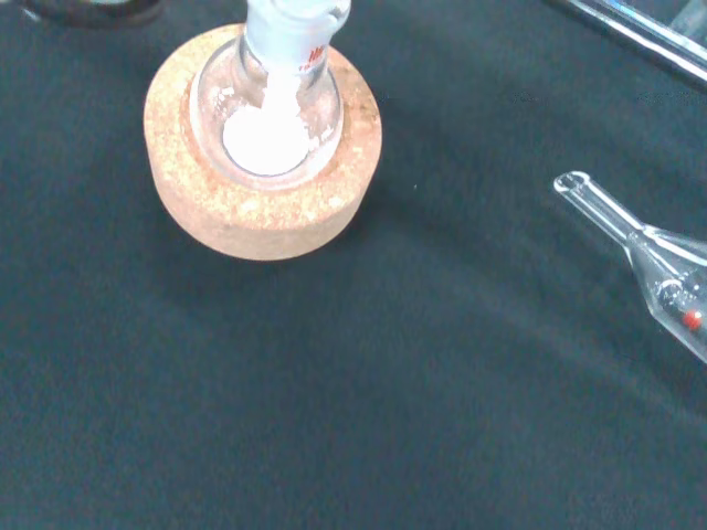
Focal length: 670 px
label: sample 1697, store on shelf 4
How far back from the lens is the point at pixel (268, 116)?
Answer: 21 cm
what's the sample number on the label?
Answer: sample 1697
What's the length of the vector from the spot at pixel (176, 399) to the spot at pixel (211, 91)?
Answer: 10 cm
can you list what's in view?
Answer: glass flask with white powder, round stand, other glassware, dark surface
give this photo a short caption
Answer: lab glassware on a dark surface
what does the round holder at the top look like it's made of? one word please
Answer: cork
